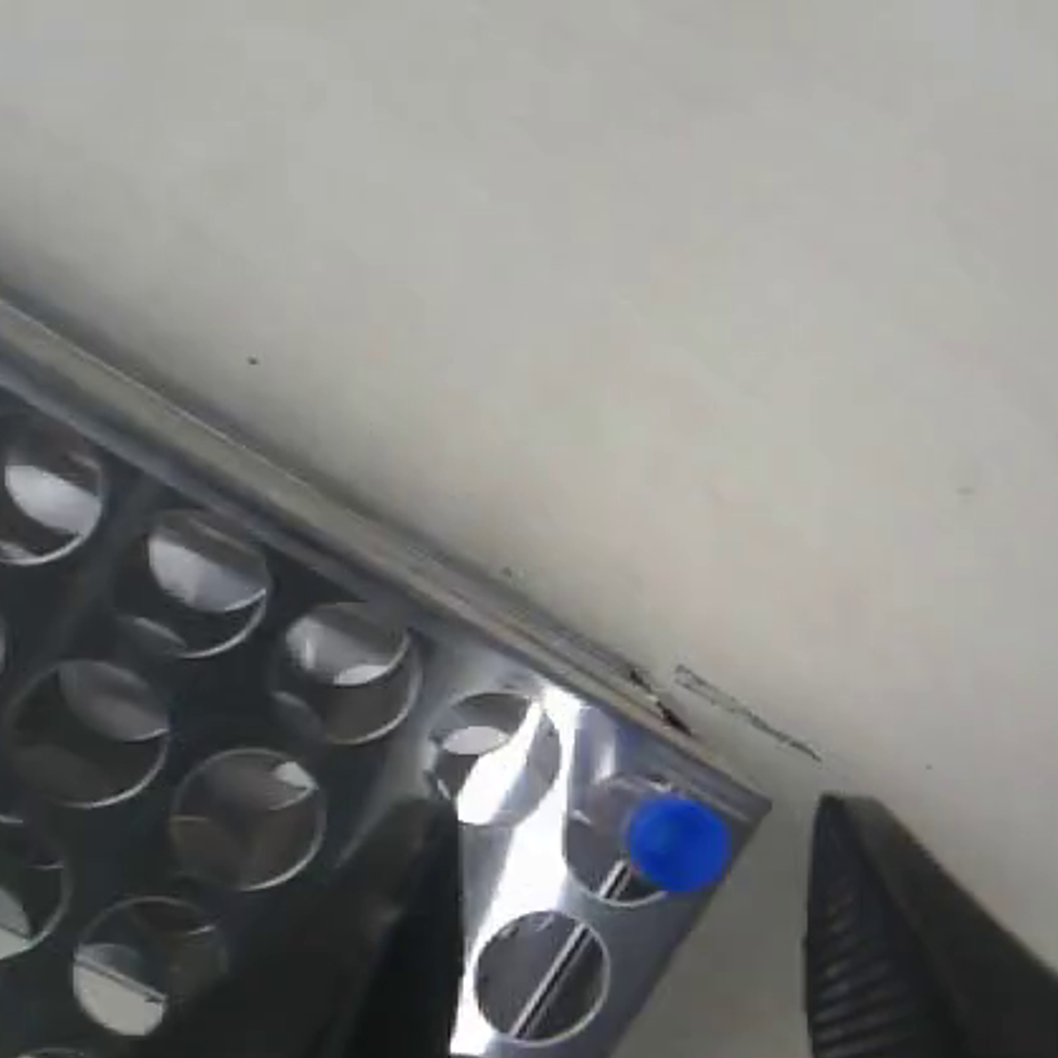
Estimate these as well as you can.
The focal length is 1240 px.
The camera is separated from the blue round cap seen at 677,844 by 16.5 centimeters.
